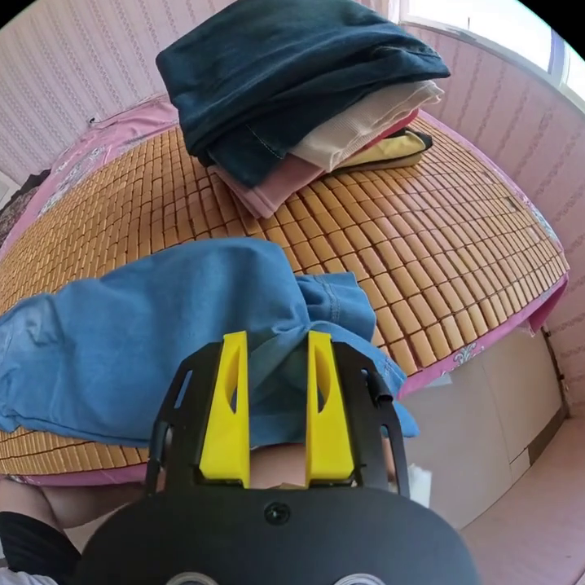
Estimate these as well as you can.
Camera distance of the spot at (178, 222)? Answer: approximately 325 mm
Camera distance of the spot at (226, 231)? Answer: approximately 304 mm
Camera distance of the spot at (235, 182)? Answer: approximately 259 mm
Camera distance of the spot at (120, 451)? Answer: approximately 176 mm
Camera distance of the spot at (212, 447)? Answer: approximately 56 mm
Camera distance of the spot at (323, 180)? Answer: approximately 341 mm
